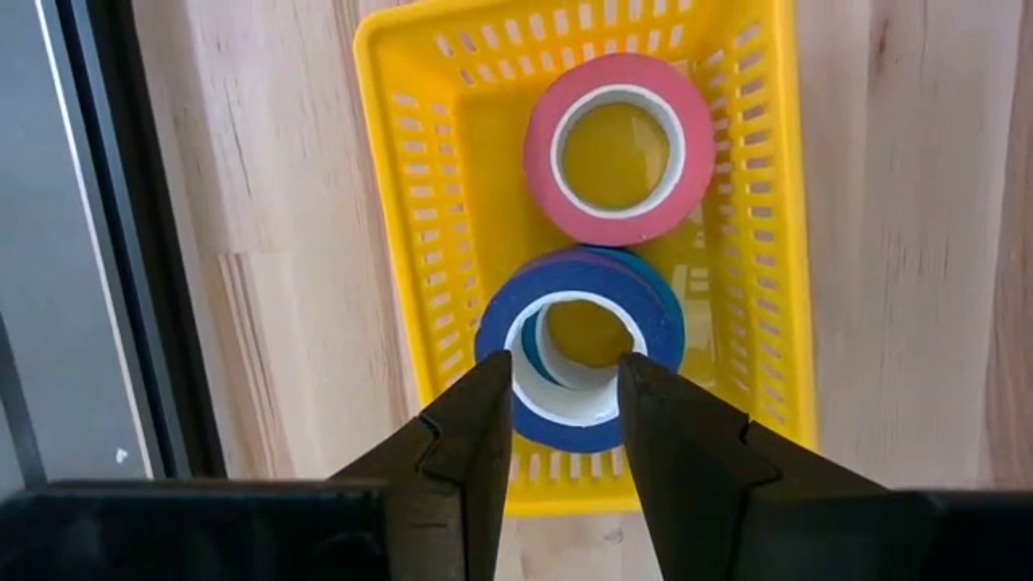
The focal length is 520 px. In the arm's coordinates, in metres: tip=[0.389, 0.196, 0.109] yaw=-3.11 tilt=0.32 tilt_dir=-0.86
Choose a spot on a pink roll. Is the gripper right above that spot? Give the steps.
Pink roll: pixel (618, 146)
Spot straight below the gripper: (597, 321)
Error right in the image: about 0.007 m
Error up in the image: about 0.065 m
Image right, in the arm's axes = (cos(yaw), sin(yaw)) = (cos(-3.11), sin(-3.11)) = (-1.000, -0.032)
Image up, in the arm's axes = (-sin(yaw), cos(yaw)) = (0.032, -1.000)
Move = error right * image right + error up * image up = 0.007 * (-1.000, -0.032) + 0.065 * (0.032, -1.000) = (-0.005, -0.065) m
Target = tip + move = (0.389, 0.196) + (-0.005, -0.065) = (0.384, 0.131) m
Distance to move = sqrt((-0.005)^2 + (-0.065)^2) = 0.065 m
Lined up (within 0.02 m)? 0.065 >= 0.02, so no
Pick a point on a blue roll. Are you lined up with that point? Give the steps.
Blue roll: pixel (577, 349)
Spot straight below the gripper: (597, 321)
Error right in the image: about -0.008 m
Error up in the image: about -0.011 m
Image right, in the arm's axes = (cos(yaw), sin(yaw)) = (cos(-3.11), sin(-3.11)) = (-1.000, -0.032)
Image up, in the arm's axes = (-sin(yaw), cos(yaw)) = (0.032, -1.000)
Move = error right * image right + error up * image up = -0.008 * (-1.000, -0.032) + (-0.011) * (0.032, -1.000) = (0.008, 0.011) m
Target = tip + move = (0.389, 0.196) + (0.008, 0.011) = (0.397, 0.207) m
Distance to move = sqrt(0.008^2 + 0.011^2) = 0.014 m
Lined up (within 0.02 m)? 0.014 < 0.02, so yes
